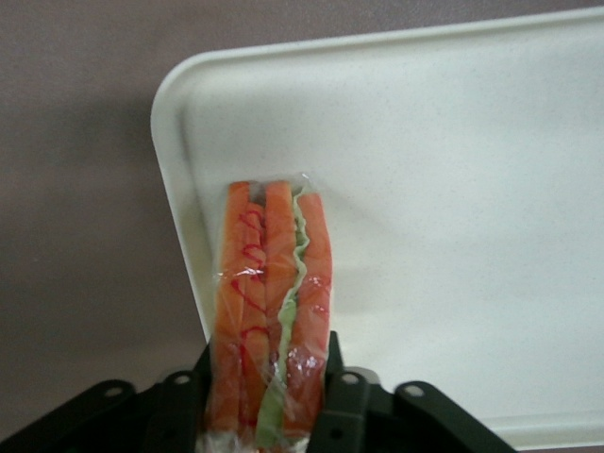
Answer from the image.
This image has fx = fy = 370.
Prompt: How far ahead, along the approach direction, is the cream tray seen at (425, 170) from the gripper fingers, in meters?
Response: ~0.036 m.

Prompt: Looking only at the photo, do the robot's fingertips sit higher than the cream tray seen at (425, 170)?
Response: No.

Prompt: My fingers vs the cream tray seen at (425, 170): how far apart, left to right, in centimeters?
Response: Right by 7.4 cm.

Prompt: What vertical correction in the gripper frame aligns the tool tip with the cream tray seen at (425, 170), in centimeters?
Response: Up by 7.9 cm.

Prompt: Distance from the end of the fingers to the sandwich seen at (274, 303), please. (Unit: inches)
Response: ~1.4 in.

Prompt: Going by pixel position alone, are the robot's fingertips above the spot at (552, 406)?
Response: Yes.

